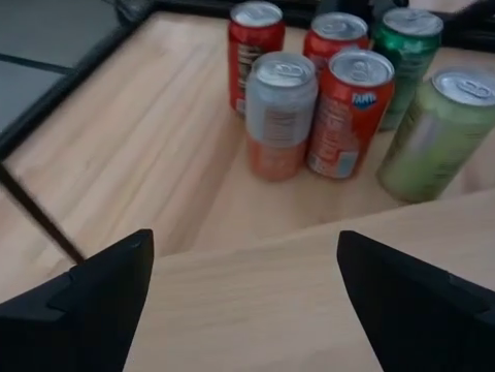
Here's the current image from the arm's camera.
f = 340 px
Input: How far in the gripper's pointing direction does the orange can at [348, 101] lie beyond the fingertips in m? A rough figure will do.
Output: around 0.20 meters
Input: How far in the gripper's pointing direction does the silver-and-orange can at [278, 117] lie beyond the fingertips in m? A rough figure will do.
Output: around 0.21 meters
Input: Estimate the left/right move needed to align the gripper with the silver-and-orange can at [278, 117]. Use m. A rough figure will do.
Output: right: 0.04 meters
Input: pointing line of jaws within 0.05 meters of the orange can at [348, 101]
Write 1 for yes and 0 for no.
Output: 0
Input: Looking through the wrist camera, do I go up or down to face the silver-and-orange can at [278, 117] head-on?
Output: up
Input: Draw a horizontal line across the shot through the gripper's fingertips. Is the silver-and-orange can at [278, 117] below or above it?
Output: above
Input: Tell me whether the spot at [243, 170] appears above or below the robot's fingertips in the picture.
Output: above
